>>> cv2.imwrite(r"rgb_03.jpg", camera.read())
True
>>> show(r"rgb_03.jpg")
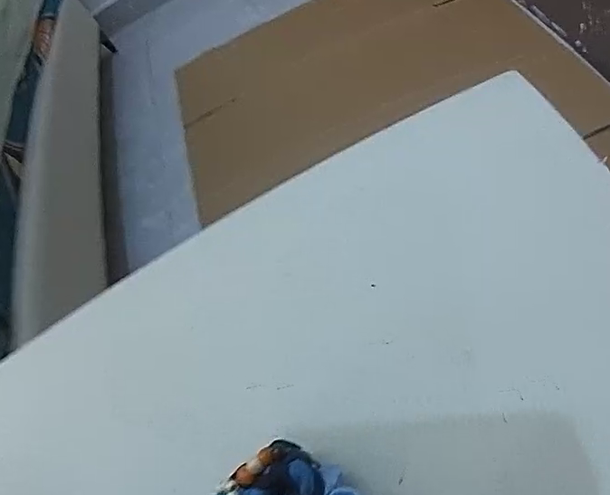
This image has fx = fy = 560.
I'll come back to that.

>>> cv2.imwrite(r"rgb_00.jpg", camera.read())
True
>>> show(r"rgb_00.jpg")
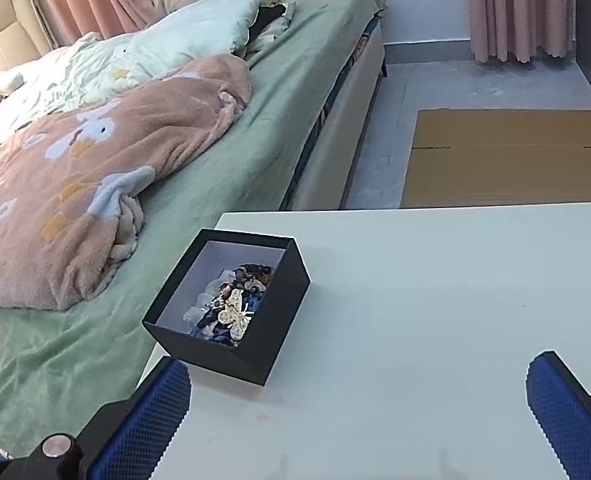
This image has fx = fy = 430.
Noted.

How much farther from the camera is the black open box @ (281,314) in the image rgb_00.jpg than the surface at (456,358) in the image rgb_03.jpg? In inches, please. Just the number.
8.3
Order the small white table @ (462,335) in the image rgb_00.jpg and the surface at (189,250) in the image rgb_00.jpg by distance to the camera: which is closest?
small white table @ (462,335) in the image rgb_00.jpg
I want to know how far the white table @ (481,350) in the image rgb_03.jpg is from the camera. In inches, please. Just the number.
6.2
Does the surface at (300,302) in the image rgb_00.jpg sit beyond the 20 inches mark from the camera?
Nope
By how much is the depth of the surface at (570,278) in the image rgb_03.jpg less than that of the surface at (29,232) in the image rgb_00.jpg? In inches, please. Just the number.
14.1
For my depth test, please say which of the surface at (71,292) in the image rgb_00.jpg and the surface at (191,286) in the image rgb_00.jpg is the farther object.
surface at (71,292) in the image rgb_00.jpg
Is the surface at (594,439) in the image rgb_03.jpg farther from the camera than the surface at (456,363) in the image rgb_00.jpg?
Nope
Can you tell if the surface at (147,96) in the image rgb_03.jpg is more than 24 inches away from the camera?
Yep
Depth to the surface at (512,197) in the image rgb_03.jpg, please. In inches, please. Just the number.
7.1
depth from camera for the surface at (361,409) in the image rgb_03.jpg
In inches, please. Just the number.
6.4
